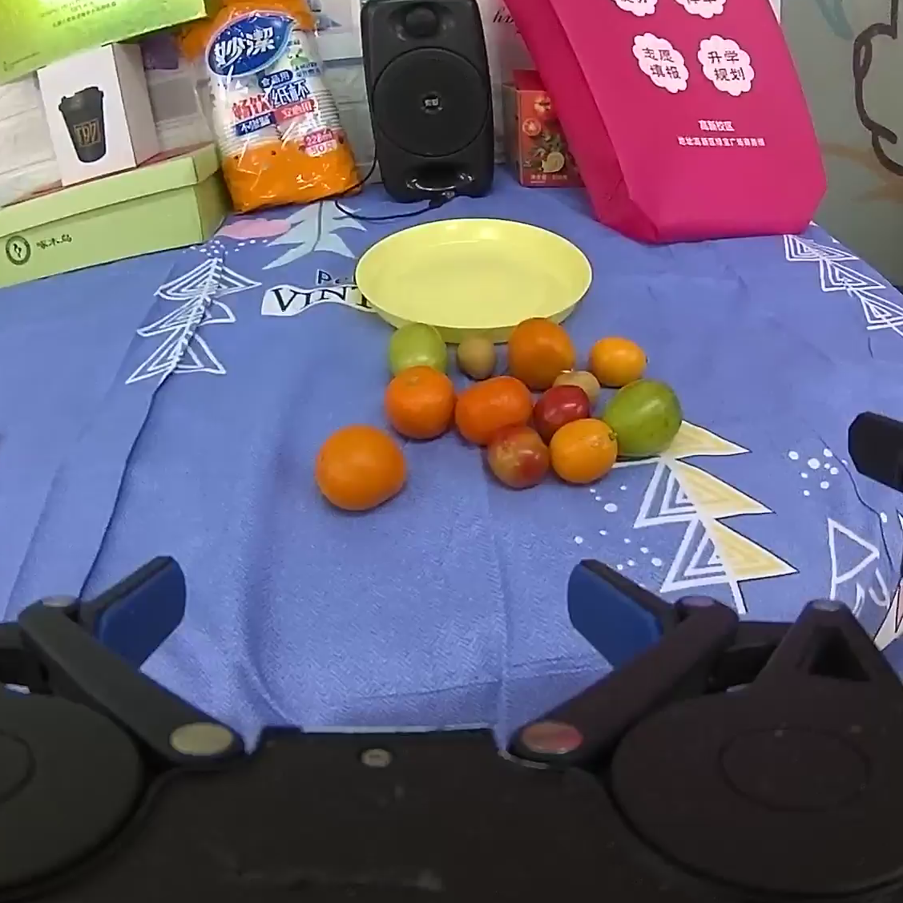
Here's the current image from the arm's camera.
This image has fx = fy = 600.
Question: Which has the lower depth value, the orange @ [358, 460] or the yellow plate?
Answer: The orange.

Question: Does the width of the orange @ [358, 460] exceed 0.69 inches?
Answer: Yes.

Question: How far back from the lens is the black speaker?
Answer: 20.0 inches.

